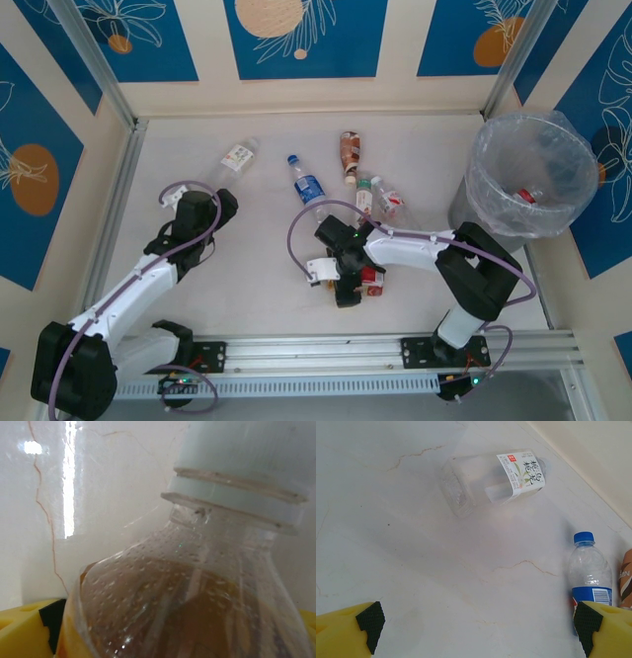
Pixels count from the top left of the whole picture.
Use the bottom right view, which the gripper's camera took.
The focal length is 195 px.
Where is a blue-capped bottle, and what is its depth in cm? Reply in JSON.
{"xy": [590, 574], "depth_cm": 28.7}
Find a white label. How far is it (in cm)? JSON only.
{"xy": [524, 472], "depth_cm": 27.4}
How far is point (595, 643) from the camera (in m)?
0.078
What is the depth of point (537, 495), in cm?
35.4
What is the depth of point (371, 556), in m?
0.192
